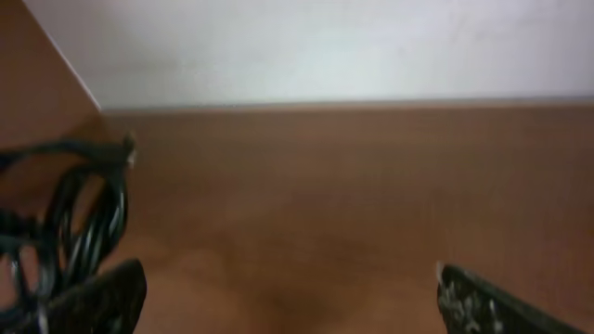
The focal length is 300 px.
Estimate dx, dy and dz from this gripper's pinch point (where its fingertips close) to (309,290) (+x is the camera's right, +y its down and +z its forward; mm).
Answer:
(18, 110, 256)

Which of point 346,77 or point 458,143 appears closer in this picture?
point 458,143

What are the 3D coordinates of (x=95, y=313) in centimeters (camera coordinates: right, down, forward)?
(-4.8, 3.5, 7.1)

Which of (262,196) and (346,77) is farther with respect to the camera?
(346,77)

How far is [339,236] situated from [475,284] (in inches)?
13.01

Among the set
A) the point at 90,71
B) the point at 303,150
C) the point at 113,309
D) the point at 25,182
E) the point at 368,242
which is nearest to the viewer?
the point at 113,309

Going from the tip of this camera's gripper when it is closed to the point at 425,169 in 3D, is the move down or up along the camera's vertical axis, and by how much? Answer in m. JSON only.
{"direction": "up", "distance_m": 0.031}

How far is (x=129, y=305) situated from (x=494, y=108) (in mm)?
634

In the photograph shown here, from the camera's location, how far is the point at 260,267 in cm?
39.1

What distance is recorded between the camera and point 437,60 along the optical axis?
564mm

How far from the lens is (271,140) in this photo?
2.047ft

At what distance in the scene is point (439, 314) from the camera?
0.985 feet

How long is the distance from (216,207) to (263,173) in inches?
3.95

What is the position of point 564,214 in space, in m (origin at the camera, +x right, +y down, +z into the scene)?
(0.321, 0.057, 0.355)

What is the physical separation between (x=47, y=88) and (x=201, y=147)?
1.898 ft

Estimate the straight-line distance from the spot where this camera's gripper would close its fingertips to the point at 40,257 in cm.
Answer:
19.7

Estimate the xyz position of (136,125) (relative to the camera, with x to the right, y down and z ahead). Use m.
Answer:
(-0.440, -0.115, 0.838)

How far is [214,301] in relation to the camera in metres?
0.368

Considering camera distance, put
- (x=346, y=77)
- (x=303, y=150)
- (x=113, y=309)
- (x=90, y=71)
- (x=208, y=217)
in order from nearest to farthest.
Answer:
1. (x=113, y=309)
2. (x=208, y=217)
3. (x=303, y=150)
4. (x=346, y=77)
5. (x=90, y=71)

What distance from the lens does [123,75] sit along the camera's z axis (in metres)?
0.876

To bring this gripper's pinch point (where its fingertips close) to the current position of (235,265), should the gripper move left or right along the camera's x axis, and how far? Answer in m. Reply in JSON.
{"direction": "left", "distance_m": 0.079}

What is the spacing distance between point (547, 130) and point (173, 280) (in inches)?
23.79

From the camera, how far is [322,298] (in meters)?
0.340

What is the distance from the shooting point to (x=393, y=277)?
0.340 metres

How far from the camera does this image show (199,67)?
76.6cm

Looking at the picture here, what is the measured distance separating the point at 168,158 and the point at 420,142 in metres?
0.515

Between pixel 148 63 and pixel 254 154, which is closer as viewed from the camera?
pixel 254 154
